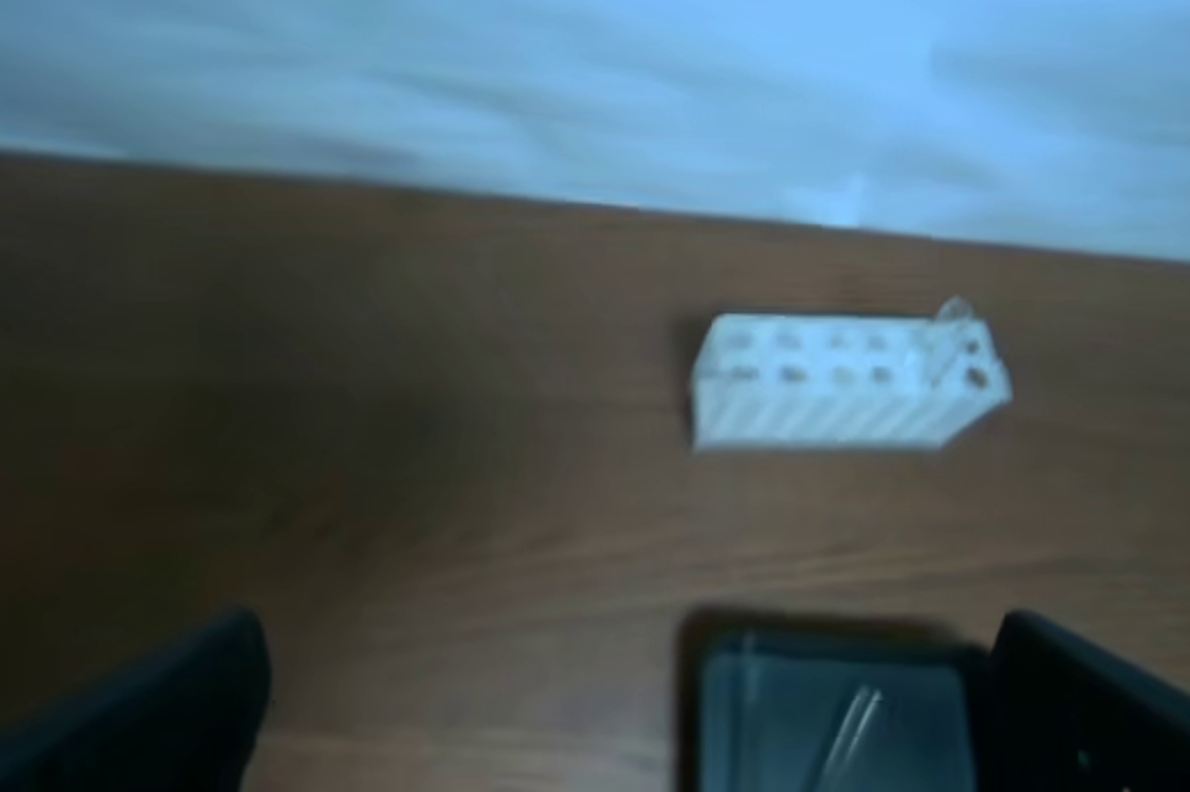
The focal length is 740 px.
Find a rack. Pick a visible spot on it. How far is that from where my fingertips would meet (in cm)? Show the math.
Where the fingertips would meet: at (624, 656), depth ≈ 9.6 cm
Rack: at (845, 381), depth ≈ 45.0 cm
Forward = object depth − fingertip depth = 45.0 − 9.6 = 35.4 cm
Right of the fingertips ≈ 13.5 cm
Down from the fingertips ≈ -3.6 cm
Straight-line distance = √(forward² + right² + down²) = √(35.4² + 13.5² + (-3.6)²) = 38.1 cm
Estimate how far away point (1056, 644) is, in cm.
8.3
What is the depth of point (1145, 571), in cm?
50.8
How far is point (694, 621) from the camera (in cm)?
45.7
